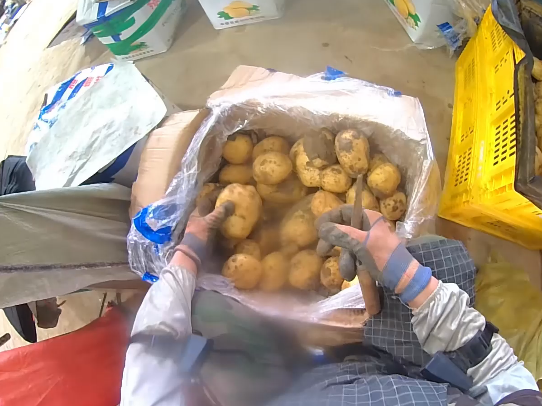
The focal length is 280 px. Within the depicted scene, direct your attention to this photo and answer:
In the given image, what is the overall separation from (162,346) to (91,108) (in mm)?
684

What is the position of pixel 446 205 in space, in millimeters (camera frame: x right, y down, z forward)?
(491, -3, 678)

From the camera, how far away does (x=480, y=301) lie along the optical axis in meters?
0.500

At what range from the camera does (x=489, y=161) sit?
1.529 feet

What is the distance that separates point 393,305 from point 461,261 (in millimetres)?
123

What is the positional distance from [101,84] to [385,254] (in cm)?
87.1

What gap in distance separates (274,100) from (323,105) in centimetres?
9.2

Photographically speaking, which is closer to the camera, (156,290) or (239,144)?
(156,290)

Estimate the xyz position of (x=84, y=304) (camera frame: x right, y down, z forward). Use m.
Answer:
(-0.879, 0.438, 1.020)

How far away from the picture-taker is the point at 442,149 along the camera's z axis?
3.604 feet

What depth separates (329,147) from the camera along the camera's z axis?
1.650 feet

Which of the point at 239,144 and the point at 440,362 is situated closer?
the point at 440,362

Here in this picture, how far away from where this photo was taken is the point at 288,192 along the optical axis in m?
0.608

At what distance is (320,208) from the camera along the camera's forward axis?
0.496m

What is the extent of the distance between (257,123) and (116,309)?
35.54 inches

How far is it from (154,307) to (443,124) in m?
1.273

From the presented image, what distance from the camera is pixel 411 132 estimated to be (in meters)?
0.441

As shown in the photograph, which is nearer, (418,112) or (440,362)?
(440,362)

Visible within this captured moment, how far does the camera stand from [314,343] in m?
0.476

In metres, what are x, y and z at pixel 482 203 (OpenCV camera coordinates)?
(0.444, -0.009, 0.468)

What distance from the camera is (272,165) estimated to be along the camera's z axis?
568mm
